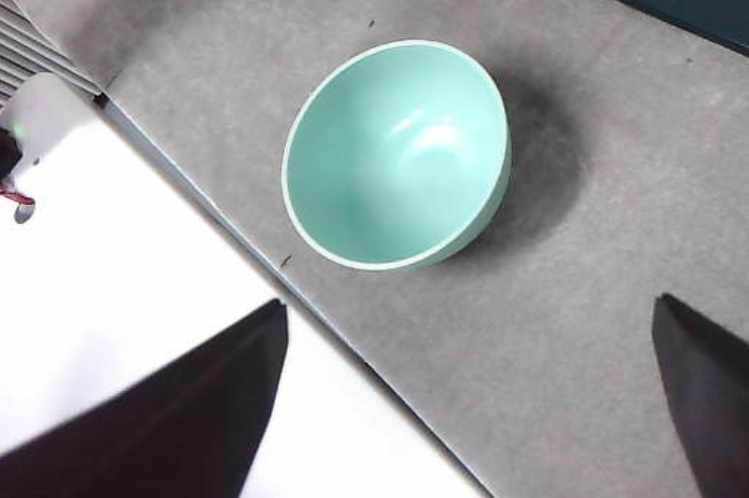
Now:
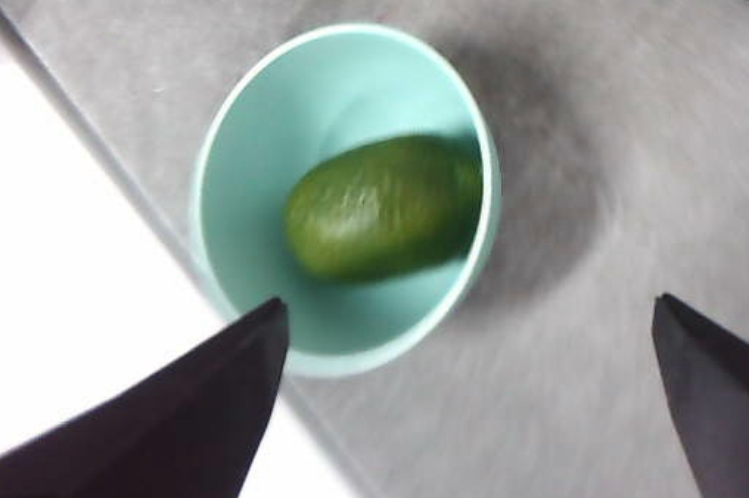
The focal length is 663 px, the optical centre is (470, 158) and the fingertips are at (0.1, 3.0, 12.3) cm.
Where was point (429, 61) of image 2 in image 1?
[461, 61]
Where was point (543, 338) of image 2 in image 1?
[545, 266]
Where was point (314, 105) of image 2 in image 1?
[365, 116]
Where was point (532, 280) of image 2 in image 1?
[534, 227]
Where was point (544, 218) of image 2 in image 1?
[541, 183]
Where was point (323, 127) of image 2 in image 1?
[372, 134]
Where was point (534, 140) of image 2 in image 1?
[530, 131]
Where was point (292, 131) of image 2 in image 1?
[349, 140]
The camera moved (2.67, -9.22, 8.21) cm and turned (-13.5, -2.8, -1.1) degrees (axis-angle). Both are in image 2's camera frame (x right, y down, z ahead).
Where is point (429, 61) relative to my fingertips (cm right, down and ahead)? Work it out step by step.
In image 1: (461, 61)
Lens distortion: small
Without the rotation = (461, 61) rotated by (13.5, 2.8, 1.1) degrees = (498, -107)
Parallax in y = -107 - 61 = -168 px
Pixels from centre = -107 - 158 = -265 px
Depth = (focal length · move down - pixels from centre · move ahead) / parallax = (663 · (-9.22) - (-265) · 8.21) / (-168) = (-6112.86 - (-2175.65)) / (-168) = -3937.21 / (-168) = 23.4 cm
Right of the camera = (x - centre x) · depth / focal length = (429 - 470) · 23.4 / 663 = -1.4 cm
Down from the camera = (y - centre y) · depth / focal length = (61 - 158) · 23.4 / 663 = -3.4 cm
From the fingertips = (right, down, depth) - fingertips = (-1.4, -3.4, 23.4) - (0.1, 3.0, 12.3) = (-1.5, -6.4, 11.1) cm
Between the fingers? no
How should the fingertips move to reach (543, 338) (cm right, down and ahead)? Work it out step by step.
In image 1: (545, 266)
Lens distortion: small
Without the rotation = (545, 266) rotated by (13.5, 2.8, 1.1) degrees = (577, 111)
Parallax in y = 111 - 338 = -227 px
Pixels from centre = 111 - 158 = -47 px
Depth = (focal length · move down - pixels from centre · move ahead) / parallax = (663 · (-9.22) - (-47) · 8.21) / (-227) = (-6112.86 - (-385.87)) / (-227) = -5726.99 / (-227) = 25.2 cm
Right of the camera = (x - centre x) · depth / focal length = (543 - 470) · 25.2 / 663 = 2.8 cm
Down from the camera = (y - centre y) · depth / focal length = (338 - 158) · 25.2 / 663 = 6.8 cm
From the fingertips = (right, down, depth) - fingertips = (2.8, 6.8, 25.2) - (0.1, 3.0, 12.3) = (2.7, 3.8, 12.9) cm
Between the fingers? no
